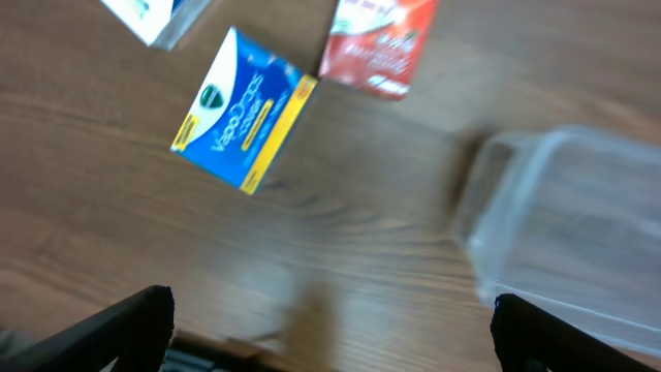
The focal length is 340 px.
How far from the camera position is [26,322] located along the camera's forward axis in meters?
0.366

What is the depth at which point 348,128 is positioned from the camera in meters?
0.302

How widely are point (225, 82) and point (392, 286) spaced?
0.246m

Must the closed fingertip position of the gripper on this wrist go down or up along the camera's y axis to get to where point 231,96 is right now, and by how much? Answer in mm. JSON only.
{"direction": "up", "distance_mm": 108}

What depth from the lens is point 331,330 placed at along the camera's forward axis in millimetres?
353

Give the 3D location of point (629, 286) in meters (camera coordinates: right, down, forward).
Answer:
(0.293, 0.098, 0.327)

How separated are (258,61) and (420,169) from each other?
16.9 centimetres

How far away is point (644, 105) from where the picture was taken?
0.942ft

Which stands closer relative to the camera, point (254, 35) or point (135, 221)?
point (254, 35)

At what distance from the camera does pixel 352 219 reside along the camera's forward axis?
0.322m

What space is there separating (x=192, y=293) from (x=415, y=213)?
243 millimetres

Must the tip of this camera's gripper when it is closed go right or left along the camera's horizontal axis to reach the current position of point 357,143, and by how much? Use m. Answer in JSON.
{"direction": "right", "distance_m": 0.024}

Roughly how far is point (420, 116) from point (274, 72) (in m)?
0.131

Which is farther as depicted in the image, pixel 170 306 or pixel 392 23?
pixel 392 23

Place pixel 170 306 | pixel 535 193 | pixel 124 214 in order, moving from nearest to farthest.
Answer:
1. pixel 170 306
2. pixel 535 193
3. pixel 124 214

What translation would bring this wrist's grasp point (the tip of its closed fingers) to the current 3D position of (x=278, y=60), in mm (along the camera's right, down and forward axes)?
(-42, -135, 172)

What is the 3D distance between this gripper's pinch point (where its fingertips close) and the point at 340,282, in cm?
25.2

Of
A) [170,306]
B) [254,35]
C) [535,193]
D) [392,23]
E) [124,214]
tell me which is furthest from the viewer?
[124,214]

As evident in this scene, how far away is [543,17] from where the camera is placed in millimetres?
274

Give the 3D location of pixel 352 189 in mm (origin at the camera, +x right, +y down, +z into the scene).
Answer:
(19, 2, 315)

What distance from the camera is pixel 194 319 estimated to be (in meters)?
0.357

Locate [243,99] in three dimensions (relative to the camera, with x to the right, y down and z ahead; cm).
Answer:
(-7.2, -7.2, 27.4)

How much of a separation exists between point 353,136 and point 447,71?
0.320 ft

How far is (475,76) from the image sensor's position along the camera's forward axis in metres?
0.287

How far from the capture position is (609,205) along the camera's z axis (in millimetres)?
308

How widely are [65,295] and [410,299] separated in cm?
36.6
